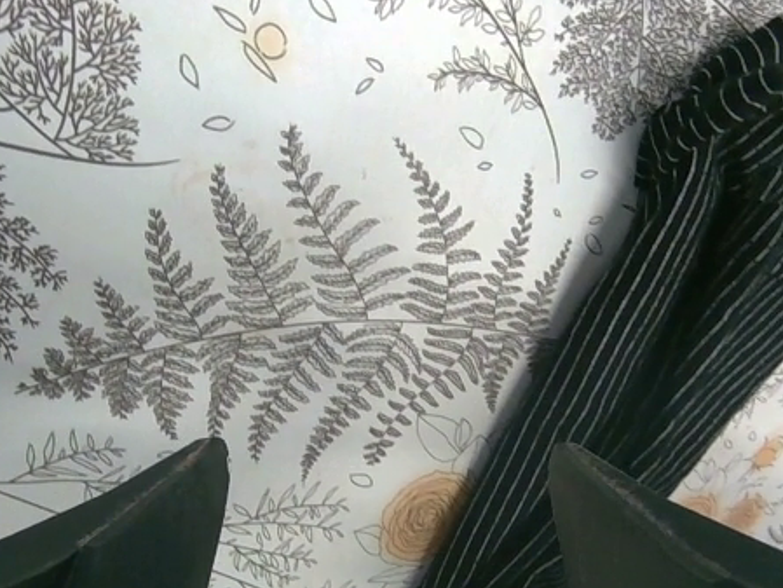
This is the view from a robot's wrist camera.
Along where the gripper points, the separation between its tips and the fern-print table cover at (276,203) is 59 millimetres.
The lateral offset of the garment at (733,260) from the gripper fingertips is 108 millimetres to the right.
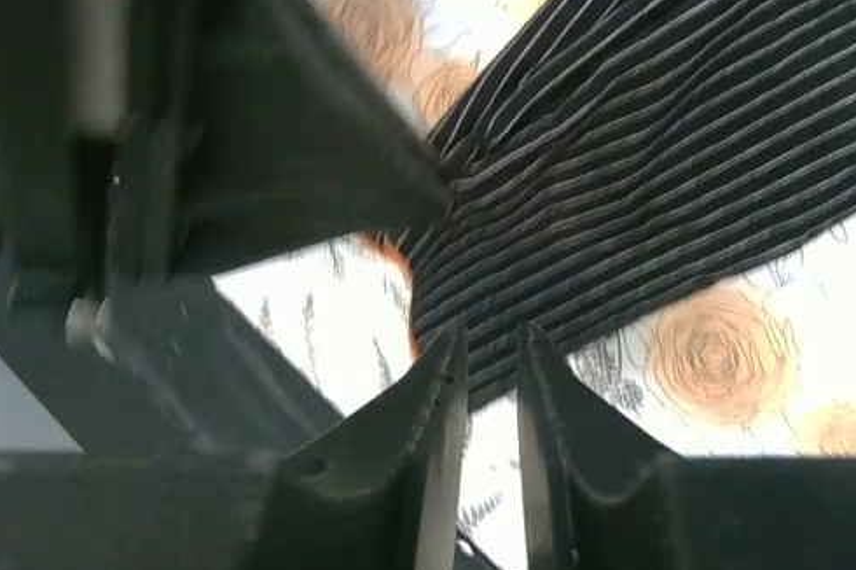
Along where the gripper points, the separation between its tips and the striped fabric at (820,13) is 70 millimetres.
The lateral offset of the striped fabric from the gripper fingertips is 80 millimetres to the right.
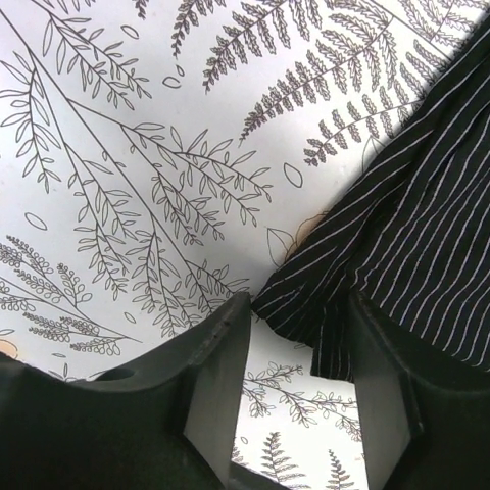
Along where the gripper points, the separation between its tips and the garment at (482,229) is 13 millimetres.
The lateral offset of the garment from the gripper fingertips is 63 millimetres to the right.
